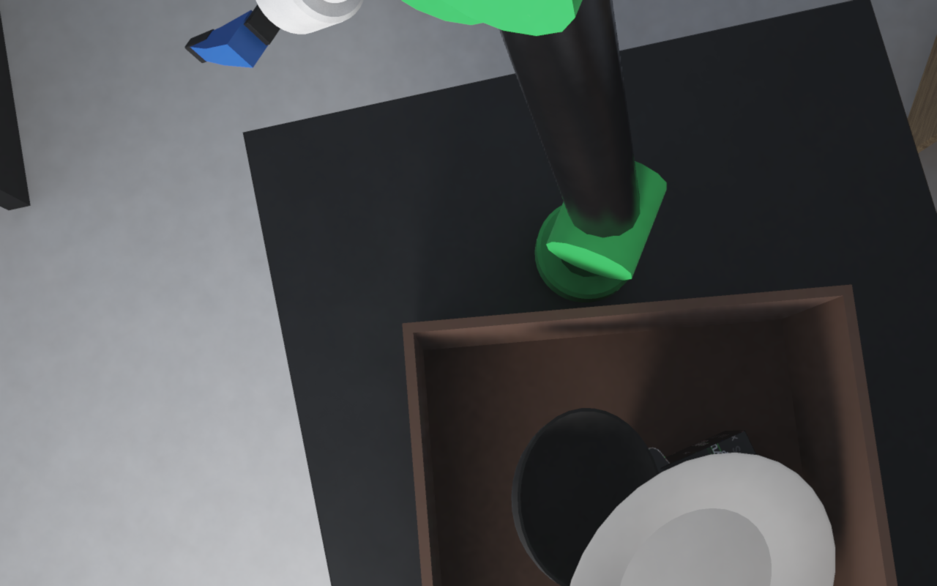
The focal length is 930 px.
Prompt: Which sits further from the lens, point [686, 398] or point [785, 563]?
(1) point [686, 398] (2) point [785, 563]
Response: 1

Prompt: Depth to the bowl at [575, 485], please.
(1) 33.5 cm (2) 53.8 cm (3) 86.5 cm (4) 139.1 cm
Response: 3

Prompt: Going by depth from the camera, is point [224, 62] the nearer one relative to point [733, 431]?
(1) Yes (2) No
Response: 1

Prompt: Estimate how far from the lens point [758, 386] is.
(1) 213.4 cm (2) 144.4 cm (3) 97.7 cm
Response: 3

